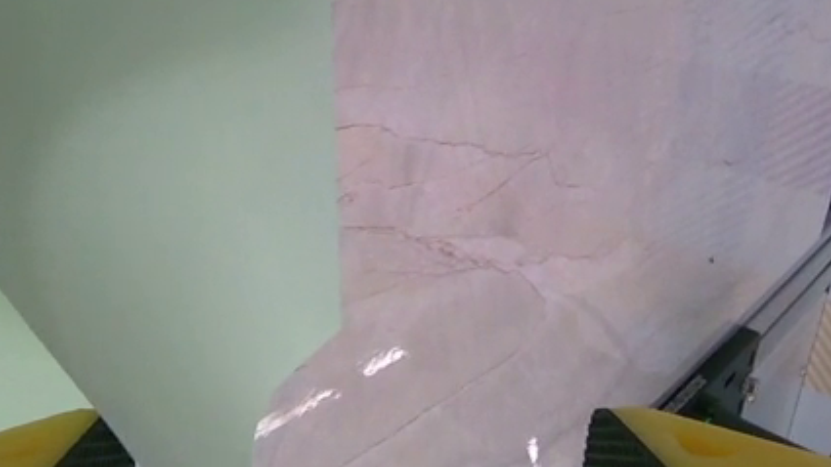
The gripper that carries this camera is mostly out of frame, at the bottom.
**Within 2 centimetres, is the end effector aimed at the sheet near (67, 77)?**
no

